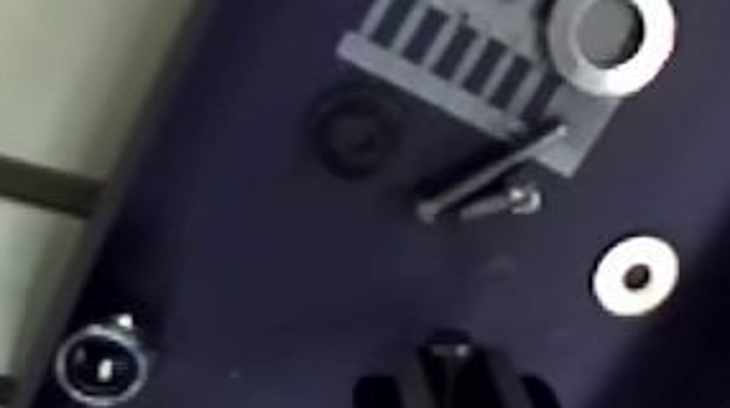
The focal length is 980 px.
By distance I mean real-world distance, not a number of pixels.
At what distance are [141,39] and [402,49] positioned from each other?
0.148 feet

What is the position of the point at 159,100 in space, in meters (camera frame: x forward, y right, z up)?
(0.142, -0.030, 0.015)

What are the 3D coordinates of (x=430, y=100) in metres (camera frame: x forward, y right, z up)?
(0.171, 0.011, 0.018)

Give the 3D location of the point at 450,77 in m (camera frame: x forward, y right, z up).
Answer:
(0.170, 0.015, 0.022)

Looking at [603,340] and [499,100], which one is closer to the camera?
[499,100]

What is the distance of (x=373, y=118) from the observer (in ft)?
0.556

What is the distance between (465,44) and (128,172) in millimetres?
62

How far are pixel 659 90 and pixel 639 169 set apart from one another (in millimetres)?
16

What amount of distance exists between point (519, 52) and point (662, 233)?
0.049 metres

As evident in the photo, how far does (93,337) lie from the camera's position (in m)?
0.176

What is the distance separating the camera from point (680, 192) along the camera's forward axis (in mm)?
185

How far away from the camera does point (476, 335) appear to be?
19.4 centimetres

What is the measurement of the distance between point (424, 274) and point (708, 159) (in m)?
0.060

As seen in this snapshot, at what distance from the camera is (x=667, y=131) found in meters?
0.180

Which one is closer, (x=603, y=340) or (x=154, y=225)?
(x=154, y=225)

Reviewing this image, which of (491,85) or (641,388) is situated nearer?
(491,85)

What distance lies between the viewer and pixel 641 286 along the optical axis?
19.3 cm

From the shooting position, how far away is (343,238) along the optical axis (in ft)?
0.596

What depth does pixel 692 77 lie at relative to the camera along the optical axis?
17.6 centimetres

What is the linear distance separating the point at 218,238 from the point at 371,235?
2.8cm

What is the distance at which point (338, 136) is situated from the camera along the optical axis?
6.68 inches
